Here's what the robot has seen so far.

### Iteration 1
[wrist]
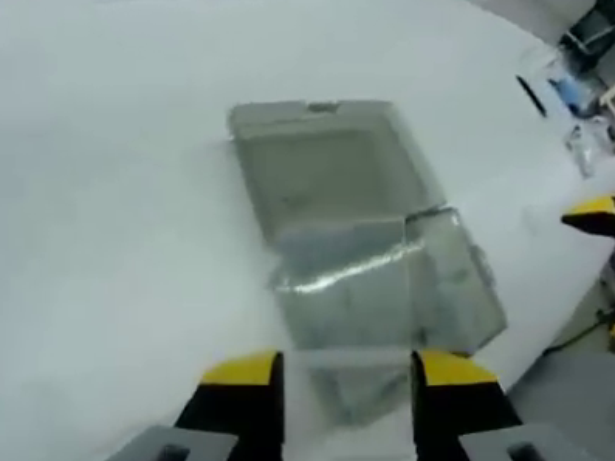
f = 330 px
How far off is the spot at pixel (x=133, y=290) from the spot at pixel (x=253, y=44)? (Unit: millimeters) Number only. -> 286
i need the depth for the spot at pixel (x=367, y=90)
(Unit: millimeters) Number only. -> 357
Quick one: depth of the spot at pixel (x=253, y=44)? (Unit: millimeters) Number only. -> 327
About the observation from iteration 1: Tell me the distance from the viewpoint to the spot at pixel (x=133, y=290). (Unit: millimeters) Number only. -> 198

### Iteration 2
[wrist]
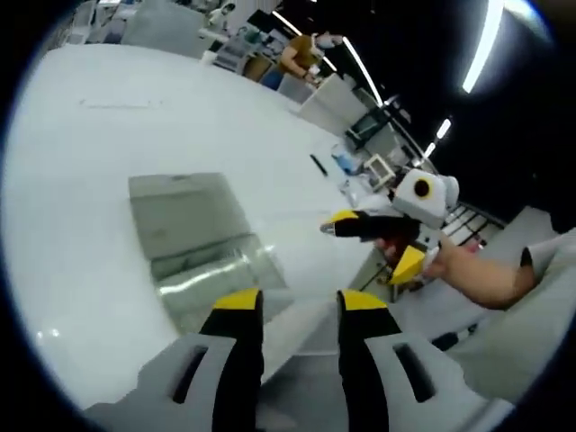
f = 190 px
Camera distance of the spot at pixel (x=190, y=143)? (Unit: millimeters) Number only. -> 344

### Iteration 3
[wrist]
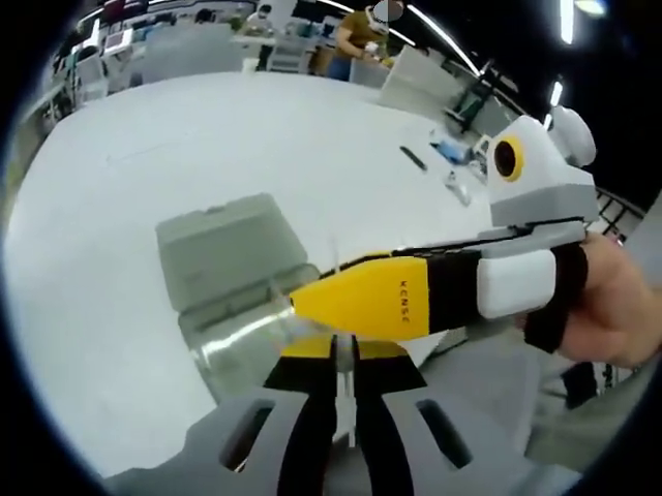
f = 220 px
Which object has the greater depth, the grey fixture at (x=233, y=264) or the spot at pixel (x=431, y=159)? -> spot at pixel (x=431, y=159)

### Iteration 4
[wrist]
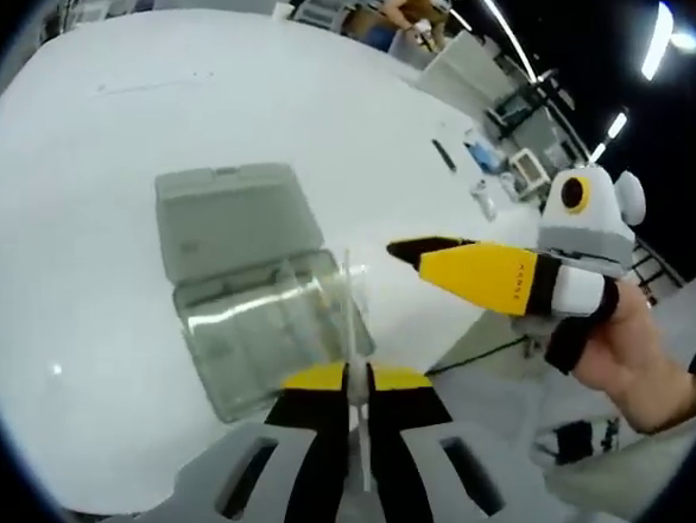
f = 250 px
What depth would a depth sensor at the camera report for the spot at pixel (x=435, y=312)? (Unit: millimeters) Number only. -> 375
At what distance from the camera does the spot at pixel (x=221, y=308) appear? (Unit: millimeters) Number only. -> 224
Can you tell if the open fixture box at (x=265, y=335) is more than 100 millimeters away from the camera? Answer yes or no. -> yes
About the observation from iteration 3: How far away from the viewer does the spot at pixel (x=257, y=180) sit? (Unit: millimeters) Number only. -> 352
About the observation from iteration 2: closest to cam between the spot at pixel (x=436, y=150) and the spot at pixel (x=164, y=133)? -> spot at pixel (x=164, y=133)
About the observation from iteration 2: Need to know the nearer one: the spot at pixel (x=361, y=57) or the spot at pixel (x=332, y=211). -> spot at pixel (x=332, y=211)
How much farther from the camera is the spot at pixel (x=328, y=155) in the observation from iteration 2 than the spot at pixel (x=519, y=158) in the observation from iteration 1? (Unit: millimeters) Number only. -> 572
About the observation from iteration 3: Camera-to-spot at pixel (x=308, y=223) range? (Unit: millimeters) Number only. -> 339
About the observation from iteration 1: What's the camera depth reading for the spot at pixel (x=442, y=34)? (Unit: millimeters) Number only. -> 527
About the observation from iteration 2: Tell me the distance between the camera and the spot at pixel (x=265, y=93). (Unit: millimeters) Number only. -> 1010
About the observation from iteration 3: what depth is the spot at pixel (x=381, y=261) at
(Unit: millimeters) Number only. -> 70
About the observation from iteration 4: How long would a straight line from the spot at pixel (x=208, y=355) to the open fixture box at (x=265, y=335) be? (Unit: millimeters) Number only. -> 63
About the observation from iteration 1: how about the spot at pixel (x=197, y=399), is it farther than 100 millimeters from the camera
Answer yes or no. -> no
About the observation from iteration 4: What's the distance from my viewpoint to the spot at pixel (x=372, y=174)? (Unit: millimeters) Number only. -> 429
